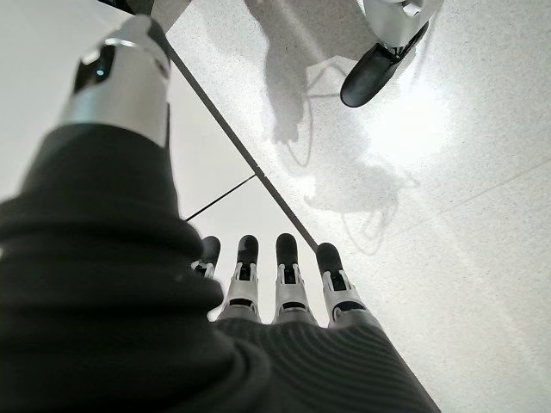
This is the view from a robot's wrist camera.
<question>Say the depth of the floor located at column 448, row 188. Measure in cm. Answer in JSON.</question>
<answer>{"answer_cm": 54}</answer>
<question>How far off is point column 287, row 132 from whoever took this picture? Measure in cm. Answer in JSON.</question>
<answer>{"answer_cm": 60}</answer>
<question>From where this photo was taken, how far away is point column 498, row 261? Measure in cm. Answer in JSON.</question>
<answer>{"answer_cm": 54}</answer>
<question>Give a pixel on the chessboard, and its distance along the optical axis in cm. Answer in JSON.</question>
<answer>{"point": null, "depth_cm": null}</answer>
